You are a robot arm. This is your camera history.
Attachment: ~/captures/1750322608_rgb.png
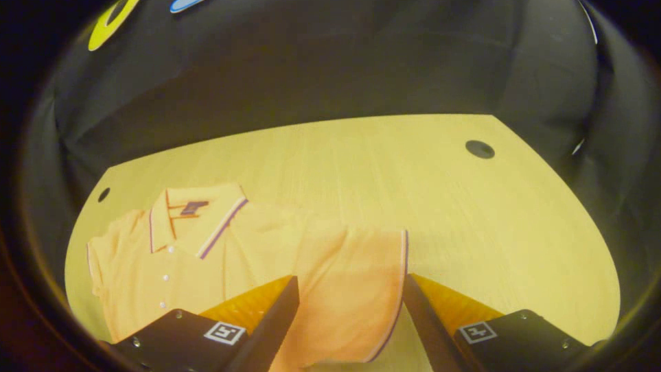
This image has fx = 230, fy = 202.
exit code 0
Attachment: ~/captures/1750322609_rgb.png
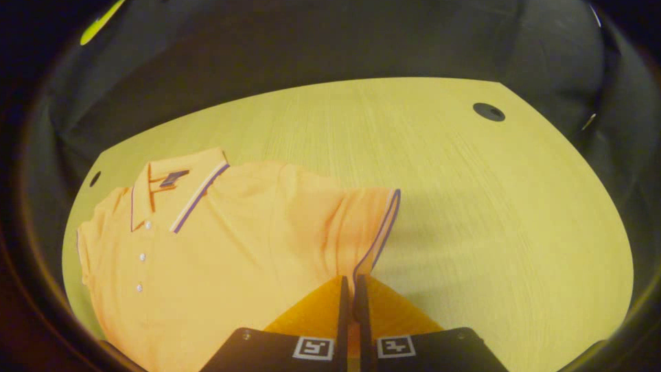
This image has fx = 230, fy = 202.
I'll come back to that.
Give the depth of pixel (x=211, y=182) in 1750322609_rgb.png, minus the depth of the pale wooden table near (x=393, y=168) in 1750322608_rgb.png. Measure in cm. -7.3 cm
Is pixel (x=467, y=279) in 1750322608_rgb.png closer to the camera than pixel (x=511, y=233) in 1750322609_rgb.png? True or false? false
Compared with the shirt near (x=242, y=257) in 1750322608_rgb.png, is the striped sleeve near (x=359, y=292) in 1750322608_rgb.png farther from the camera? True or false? false
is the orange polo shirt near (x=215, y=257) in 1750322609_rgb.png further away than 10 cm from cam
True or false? true
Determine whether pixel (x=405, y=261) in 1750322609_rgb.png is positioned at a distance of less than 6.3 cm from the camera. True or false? false
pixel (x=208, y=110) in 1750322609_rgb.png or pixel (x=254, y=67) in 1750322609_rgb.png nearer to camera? pixel (x=254, y=67) in 1750322609_rgb.png
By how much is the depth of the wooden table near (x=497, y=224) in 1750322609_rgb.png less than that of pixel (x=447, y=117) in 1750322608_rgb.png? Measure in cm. 24.6 cm
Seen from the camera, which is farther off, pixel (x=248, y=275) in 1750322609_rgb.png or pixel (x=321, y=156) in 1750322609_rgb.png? pixel (x=321, y=156) in 1750322609_rgb.png
